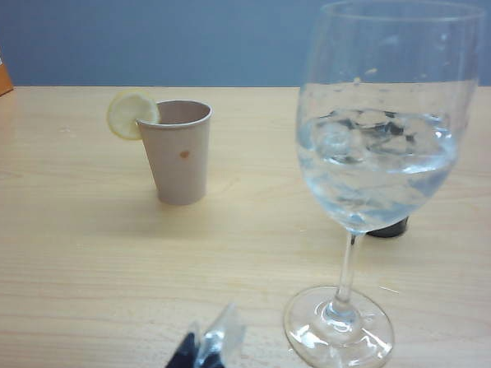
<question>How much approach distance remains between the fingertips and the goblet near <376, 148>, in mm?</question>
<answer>88 millimeters.</answer>
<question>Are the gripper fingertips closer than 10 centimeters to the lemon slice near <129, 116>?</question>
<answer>No.</answer>
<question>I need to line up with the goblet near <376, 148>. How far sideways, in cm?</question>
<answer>Right 7.0 centimeters.</answer>
